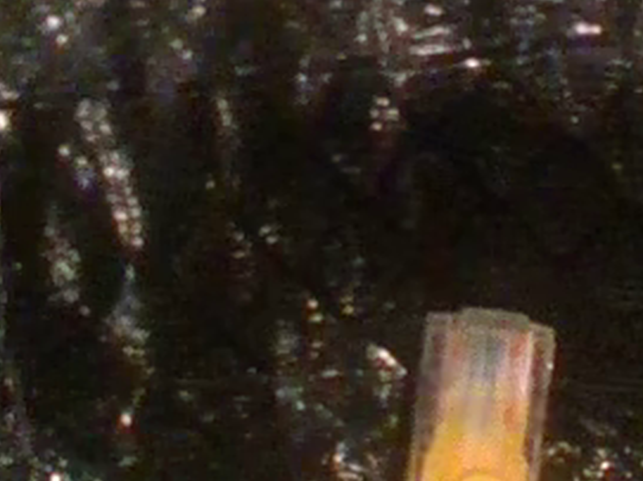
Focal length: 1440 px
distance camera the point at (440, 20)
12.3 centimeters
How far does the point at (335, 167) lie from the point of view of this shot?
12.6 centimeters
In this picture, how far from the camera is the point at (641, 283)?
13.1 centimeters
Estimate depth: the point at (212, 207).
12.7 centimeters
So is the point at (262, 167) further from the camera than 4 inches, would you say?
Yes
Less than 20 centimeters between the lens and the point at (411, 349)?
Yes
